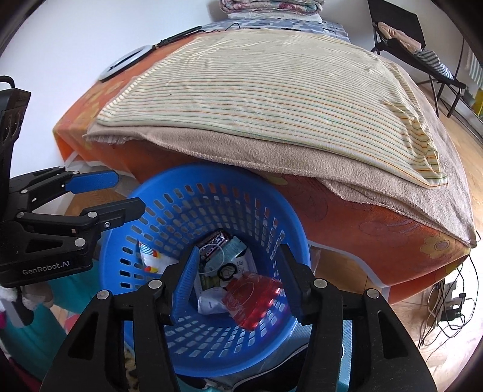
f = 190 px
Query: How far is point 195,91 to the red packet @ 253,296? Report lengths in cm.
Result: The distance is about 28.8 centimetres.
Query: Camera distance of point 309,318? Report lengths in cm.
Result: Somewhere near 6.2 centimetres.
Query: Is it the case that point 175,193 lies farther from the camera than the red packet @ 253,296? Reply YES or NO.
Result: YES
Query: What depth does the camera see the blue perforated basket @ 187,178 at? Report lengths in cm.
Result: About 24.2 centimetres from the camera.
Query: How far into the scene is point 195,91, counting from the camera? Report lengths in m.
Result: It's 0.219 metres away.
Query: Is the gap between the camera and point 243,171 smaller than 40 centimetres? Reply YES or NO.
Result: YES
